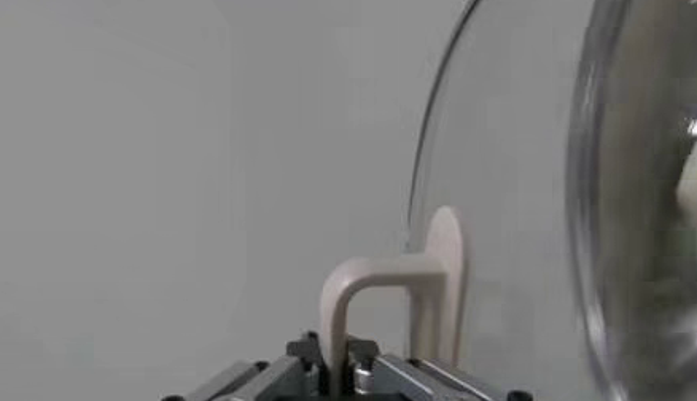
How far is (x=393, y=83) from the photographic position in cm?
51.3

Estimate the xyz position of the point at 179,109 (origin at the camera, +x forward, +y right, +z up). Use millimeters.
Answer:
(516, -170, 91)

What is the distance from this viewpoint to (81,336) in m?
0.53

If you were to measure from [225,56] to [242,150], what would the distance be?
9.3 cm

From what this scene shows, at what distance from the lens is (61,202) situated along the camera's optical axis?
525mm

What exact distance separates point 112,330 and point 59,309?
0.206 feet

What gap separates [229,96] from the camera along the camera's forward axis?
0.51 metres

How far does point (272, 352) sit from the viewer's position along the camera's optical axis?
529 millimetres

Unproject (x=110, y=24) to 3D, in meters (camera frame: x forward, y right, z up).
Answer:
(0.513, -0.239, 0.177)

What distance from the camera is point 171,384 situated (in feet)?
1.75

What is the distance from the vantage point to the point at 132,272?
528mm

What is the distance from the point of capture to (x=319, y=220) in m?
0.52

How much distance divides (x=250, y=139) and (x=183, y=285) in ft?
0.54

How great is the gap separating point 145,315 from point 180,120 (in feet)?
0.68

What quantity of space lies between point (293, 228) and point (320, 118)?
4.36 inches

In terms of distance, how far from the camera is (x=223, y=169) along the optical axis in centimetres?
51.8

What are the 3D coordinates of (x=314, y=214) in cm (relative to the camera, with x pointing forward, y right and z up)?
(52.0, -3.5, -1.4)

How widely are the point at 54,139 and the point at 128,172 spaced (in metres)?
0.09
